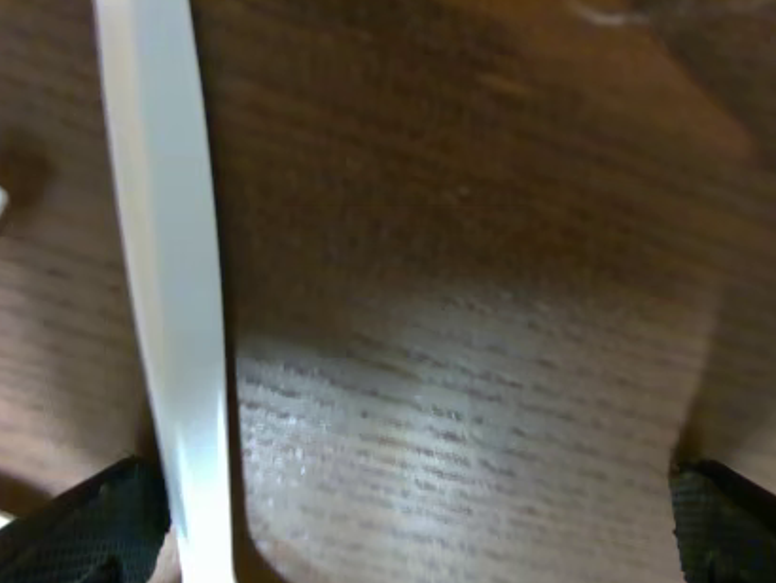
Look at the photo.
For the next grasp on the white utensil near (144, 17), shift left or shift right? Left
Which way, up or down in its own camera frame, should the end effector shift to point directly at the white utensil near (144, 17)? Up
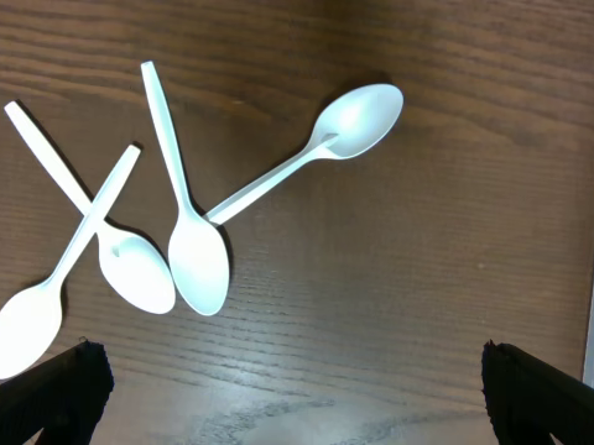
For the next grasp on the white utensil near (25, 325), shift left or shift right? Left
